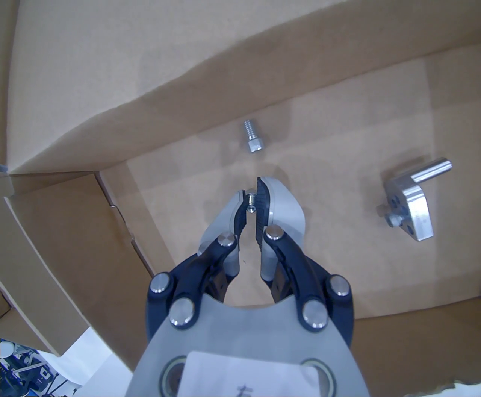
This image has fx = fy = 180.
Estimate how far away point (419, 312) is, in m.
0.148
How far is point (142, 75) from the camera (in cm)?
6.6
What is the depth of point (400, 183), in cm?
10.8
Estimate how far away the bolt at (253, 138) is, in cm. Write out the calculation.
True size ≈ 2.2 cm
Endpoints: (249, 120), (257, 151)
Apparent size = √((257 - 249)² + (151 - 120)²) = 32 px
Depth = focal length · true size / apparent size = 180 · 2.2 / 32 = 12.4 cm
